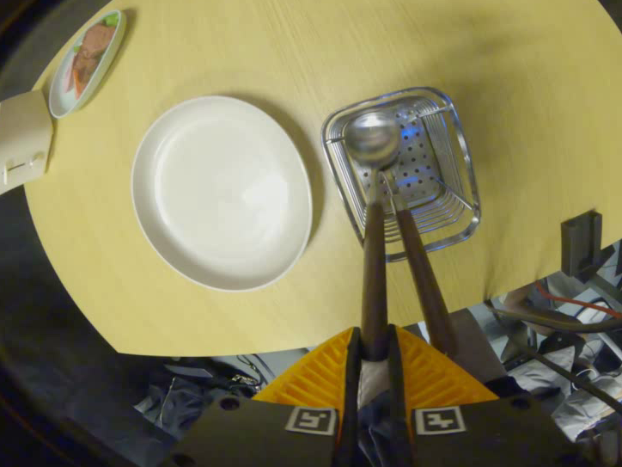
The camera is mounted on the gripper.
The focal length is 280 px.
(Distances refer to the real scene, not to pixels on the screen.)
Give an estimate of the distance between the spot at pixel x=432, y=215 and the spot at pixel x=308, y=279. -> 151 millimetres
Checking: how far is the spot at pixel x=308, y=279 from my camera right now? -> 302 millimetres
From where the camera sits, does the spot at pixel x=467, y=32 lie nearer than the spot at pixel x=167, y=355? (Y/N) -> Y
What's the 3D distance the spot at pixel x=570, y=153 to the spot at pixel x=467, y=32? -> 178 millimetres
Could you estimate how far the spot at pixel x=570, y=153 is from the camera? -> 184 millimetres
